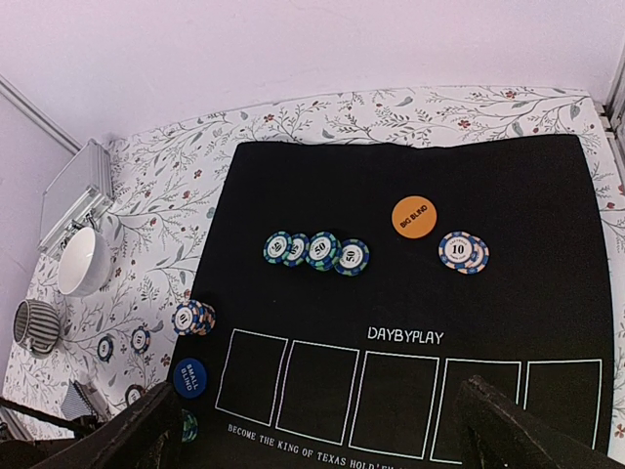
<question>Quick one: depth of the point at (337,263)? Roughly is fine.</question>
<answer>About 35 centimetres.</answer>
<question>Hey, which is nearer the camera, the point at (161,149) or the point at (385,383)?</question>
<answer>The point at (385,383) is in front.</answer>
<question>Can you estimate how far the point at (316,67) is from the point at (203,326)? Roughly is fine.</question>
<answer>Straight line: 38 centimetres.</answer>
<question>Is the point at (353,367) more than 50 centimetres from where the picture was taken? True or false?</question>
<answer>false</answer>
